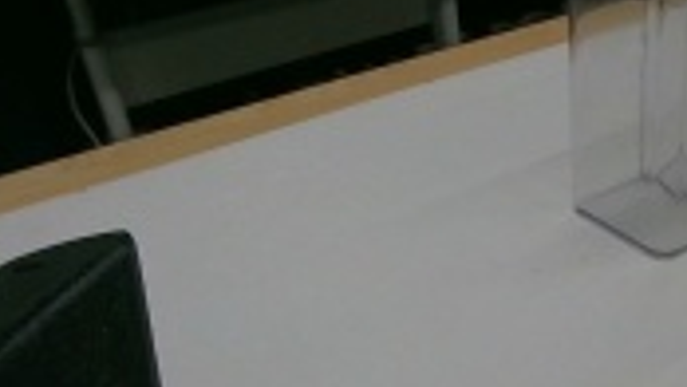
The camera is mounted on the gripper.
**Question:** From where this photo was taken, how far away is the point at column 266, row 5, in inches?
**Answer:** about 76.1in

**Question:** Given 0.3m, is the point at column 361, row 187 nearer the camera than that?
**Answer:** nope

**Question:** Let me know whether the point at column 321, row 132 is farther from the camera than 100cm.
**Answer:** nope

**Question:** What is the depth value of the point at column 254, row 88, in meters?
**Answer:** about 2.144m

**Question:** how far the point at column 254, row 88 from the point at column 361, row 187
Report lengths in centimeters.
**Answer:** about 174.1cm

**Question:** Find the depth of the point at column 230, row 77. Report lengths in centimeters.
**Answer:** about 195.4cm

